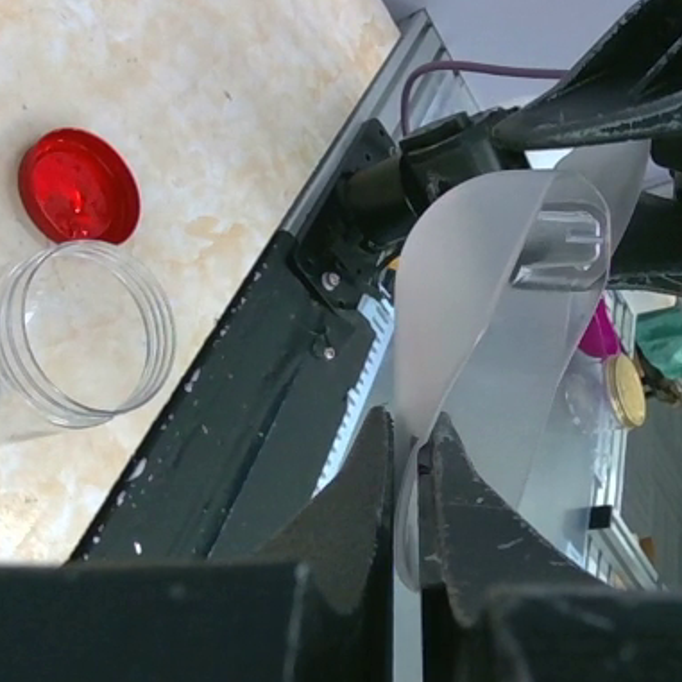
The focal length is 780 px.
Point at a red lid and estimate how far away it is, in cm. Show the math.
Position in the image: (79, 194)
Opposite edges: (20, 186), (135, 186)
Size in pixels = 135 − 20 = 115 px
Real size ≈ 6.3 cm
Depth = focal length × real size ÷ size in pixels = 780 × 6.3 ÷ 115 = 42.7 cm
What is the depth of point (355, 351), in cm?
57.4
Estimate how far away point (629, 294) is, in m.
1.189
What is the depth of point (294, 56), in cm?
60.4
